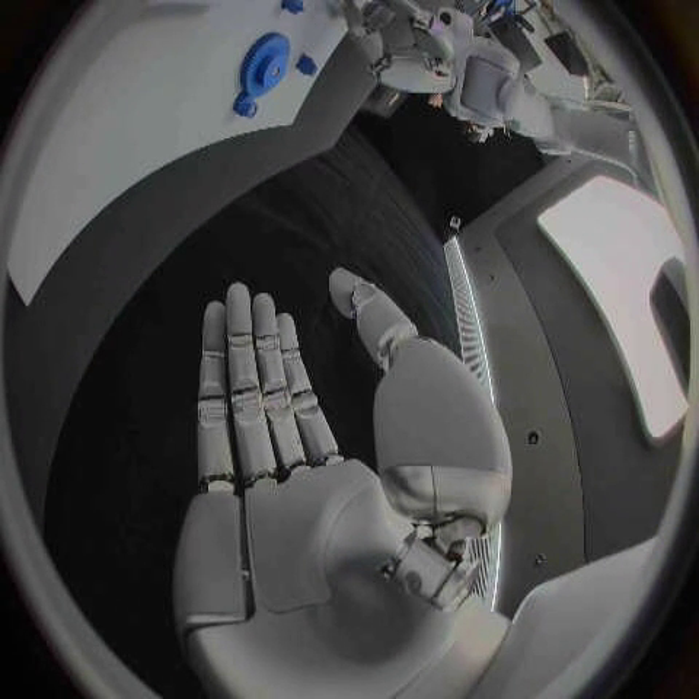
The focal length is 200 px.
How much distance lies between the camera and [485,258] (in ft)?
6.64

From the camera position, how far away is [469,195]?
2101 mm

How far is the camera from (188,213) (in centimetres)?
19.3

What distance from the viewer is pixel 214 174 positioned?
19.2 centimetres

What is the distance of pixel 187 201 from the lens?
6.89 inches

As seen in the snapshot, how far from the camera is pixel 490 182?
1.82 metres

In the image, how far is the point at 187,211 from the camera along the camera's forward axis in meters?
0.19

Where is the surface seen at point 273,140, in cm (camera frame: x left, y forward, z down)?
(12.4, 26.2, -29.7)

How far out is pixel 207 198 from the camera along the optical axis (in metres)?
0.21

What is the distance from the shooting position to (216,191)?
0.22 m
